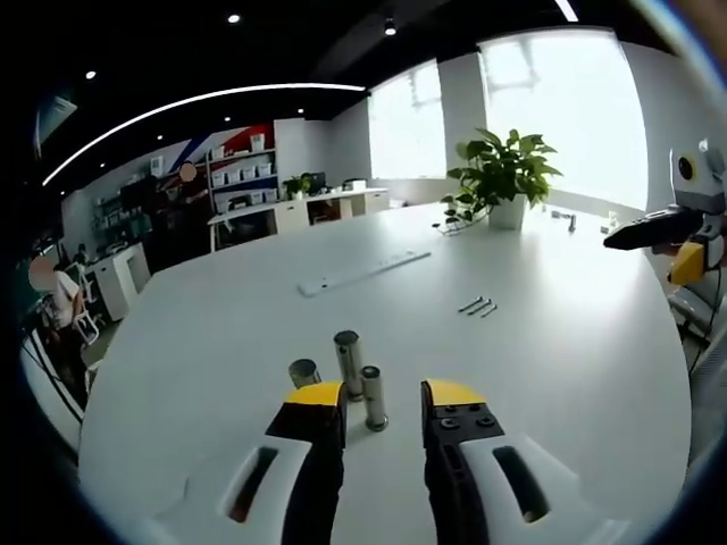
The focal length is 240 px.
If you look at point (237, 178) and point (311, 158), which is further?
point (311, 158)

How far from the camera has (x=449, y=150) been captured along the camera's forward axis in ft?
8.93

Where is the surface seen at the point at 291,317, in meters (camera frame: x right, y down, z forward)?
(-0.125, 0.058, 0.326)

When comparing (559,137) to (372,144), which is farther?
(372,144)

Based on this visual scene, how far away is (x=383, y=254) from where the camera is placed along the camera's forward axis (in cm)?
55.2

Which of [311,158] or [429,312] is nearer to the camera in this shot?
[429,312]

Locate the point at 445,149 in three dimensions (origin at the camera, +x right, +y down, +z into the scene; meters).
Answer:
(0.887, -1.677, 2.760)

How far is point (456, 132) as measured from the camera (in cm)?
252.2

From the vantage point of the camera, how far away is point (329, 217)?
384.1 cm

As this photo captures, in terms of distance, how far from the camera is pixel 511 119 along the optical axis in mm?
1905

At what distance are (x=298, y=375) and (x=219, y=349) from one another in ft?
0.64

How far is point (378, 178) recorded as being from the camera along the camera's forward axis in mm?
4290

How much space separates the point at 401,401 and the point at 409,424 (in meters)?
0.03

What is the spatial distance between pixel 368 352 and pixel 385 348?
2.0 centimetres

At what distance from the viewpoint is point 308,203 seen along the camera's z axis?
11.919 ft

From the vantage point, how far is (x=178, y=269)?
0.60 m

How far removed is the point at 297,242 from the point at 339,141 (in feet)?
17.59
